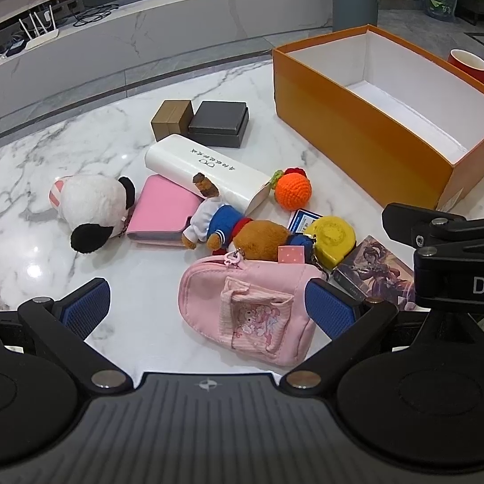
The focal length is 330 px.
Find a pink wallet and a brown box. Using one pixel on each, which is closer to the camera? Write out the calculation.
Pink wallet: at (160, 216), depth ≈ 36.7 cm
Brown box: at (172, 118), depth ≈ 43.4 cm
Compare the depths: 36.7 < 43.4
Closer: pink wallet
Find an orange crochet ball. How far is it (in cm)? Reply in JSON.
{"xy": [292, 191], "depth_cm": 36.0}
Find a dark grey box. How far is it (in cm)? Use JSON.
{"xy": [219, 123], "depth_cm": 44.5}
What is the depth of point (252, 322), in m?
0.253
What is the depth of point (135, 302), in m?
0.324
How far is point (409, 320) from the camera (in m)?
0.081
